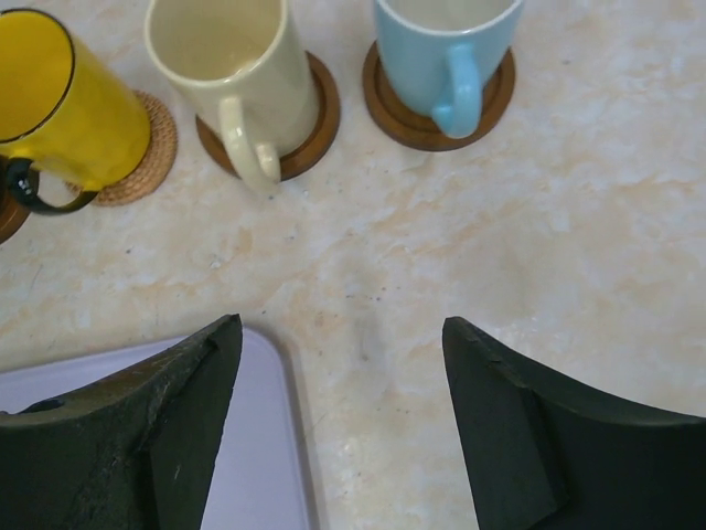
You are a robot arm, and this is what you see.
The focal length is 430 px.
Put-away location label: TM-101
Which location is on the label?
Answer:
TM-101
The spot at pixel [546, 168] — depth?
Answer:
298mm.
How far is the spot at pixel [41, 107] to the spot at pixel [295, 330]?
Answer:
237mm.
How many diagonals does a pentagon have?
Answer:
A pentagon has five diagonals.
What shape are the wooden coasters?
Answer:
Round
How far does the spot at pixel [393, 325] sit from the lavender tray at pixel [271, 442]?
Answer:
112mm.
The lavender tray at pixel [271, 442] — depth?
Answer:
285mm.
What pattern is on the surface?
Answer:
It has a marbled pattern in cream and tan.
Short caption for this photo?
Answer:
Three mugs and a tray
